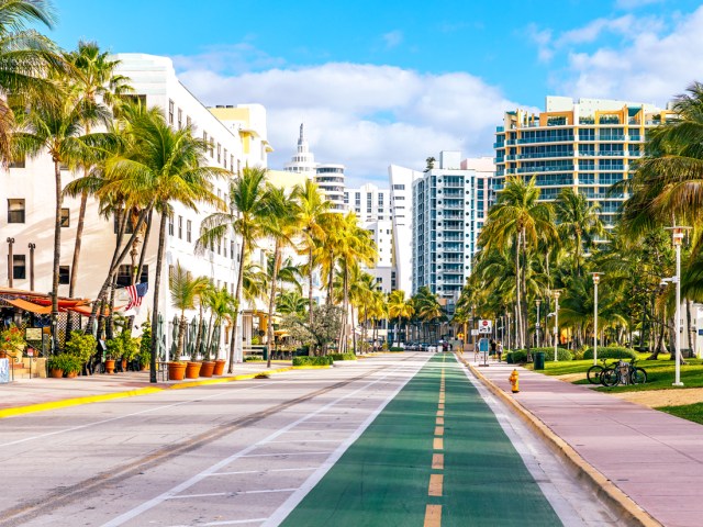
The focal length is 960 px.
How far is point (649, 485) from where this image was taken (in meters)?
10.8

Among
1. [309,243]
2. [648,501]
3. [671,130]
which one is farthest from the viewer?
[309,243]

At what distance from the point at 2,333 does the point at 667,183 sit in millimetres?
25566

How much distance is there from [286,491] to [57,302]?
3306 cm

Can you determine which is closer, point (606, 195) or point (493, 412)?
point (493, 412)

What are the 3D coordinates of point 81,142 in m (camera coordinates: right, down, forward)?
(-11.57, -5.21, 41.31)

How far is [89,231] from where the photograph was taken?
56781mm

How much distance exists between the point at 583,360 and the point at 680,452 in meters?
52.2

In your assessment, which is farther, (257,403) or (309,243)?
(309,243)

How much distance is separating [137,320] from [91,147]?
17851mm

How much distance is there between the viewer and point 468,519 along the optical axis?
367 inches

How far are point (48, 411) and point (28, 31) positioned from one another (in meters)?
10.7

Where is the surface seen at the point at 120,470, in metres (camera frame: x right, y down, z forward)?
(-3.06, 2.74, 12.75)

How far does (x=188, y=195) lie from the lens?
38.5 m

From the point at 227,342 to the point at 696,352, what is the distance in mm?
37353

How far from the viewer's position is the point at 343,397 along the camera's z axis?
29.9 m

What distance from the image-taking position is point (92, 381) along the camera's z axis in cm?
3838

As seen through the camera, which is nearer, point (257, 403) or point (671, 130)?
point (257, 403)

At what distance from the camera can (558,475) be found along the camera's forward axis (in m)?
12.8

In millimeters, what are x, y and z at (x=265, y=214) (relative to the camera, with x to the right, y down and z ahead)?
(-4607, -2612, 51438)

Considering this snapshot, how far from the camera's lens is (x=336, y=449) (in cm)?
1527

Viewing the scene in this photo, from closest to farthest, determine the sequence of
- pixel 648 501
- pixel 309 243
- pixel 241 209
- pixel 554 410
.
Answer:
pixel 648 501 < pixel 554 410 < pixel 241 209 < pixel 309 243

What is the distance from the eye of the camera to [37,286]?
56.2 m
